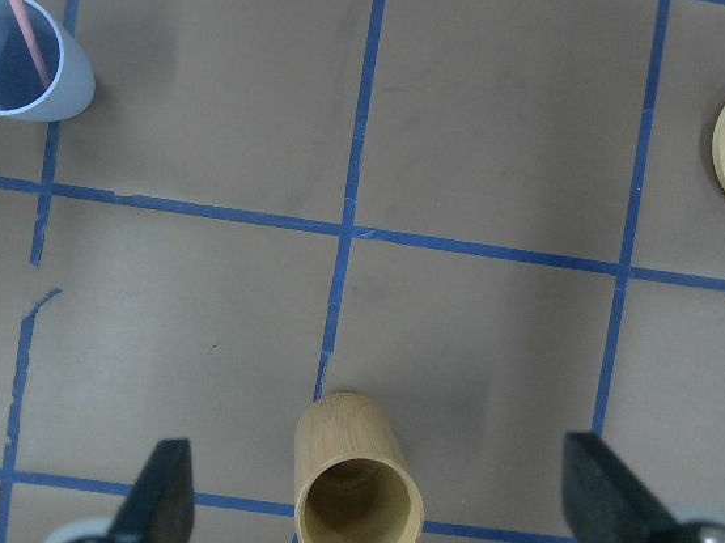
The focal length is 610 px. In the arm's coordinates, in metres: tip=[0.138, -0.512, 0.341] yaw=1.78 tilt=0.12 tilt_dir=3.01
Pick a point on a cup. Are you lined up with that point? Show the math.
Cup: at (356, 493)
Where the gripper would land: (328, 308)
Gap right in the picture ≈ 0.018 m
Gap up in the picture ≈ -0.145 m
Picture right, in the arm's axes = (cos(yaw), sin(yaw)) = (cos(1.78), sin(1.78)) = (-0.208, 0.978)
Picture up, in the arm's axes = (-sin(yaw), cos(yaw)) = (-0.978, -0.208)
Move = gap right · picture right + gap up · picture up = 0.018 · (-0.208, 0.978) + (-0.145) · (-0.978, -0.208) = (0.138, 0.048) m
Target = tip + move = (0.138, -0.512) + (0.138, 0.048) = (0.276, -0.464) m
Length of the move = √(0.138² + 0.048²) = 0.146 m
Lined up (within 0.02 m)? 0.146 ≥ 0.02, so no
